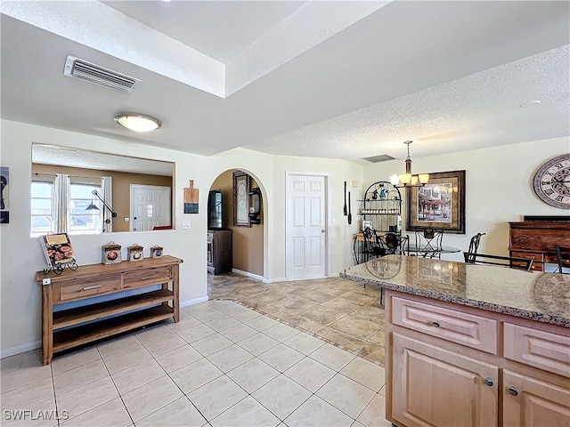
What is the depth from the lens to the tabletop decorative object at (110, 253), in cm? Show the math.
Opposite edges: (111, 241), (111, 264)
True size parallel to the image plane ≈ 24.7 cm
Size in pixels = 264 − 241 = 23 px
Focal length ≈ 260 px
Distance from the camera = focal length × true size / size in pixels = 260 × 24.7 / 23 = 279.2 cm
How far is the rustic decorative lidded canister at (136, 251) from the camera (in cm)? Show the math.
Opposite edges: (135, 243), (135, 261)
True size parallel to the image plane ≈ 20.5 cm
Size in pixels = 261 − 243 = 18 px
Distance from the camera = focal length × true size / size in pixels = 260 × 20.5 / 18 = 296.1 cm
